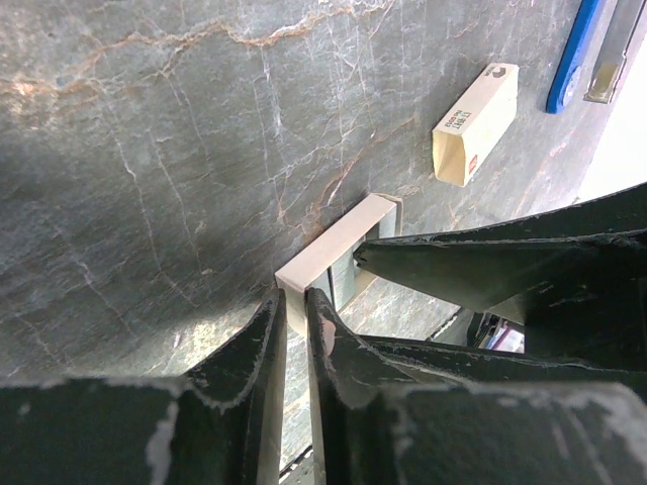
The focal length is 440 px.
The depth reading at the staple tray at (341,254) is 0.155 m.
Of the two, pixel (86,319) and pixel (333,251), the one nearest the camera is pixel (86,319).
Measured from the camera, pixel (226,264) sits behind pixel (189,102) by 0.031 m.
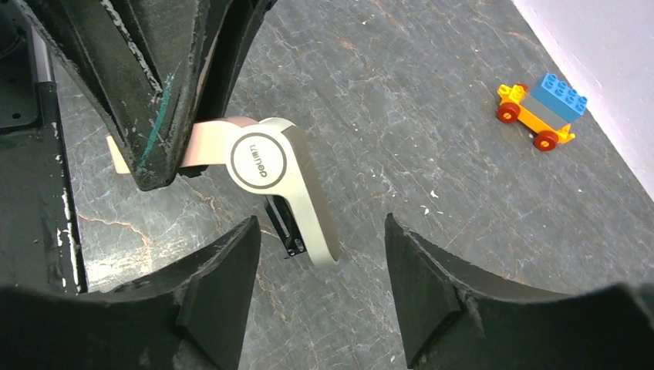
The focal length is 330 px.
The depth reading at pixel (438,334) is 0.079 m.
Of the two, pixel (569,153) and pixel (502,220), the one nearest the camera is pixel (502,220).
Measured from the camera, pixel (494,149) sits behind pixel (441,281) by 0.366 m.
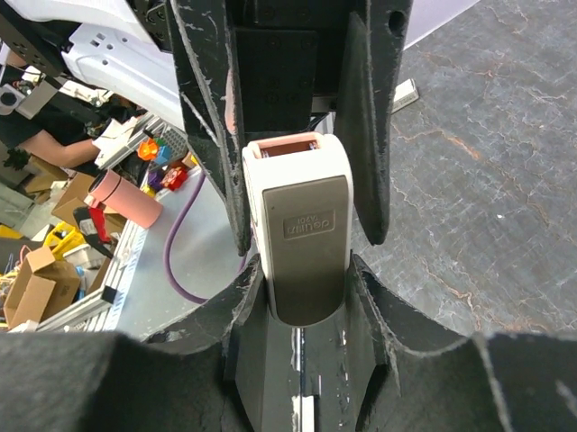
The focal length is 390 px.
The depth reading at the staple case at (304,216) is 0.109 m.
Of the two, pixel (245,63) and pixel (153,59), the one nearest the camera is pixel (245,63).
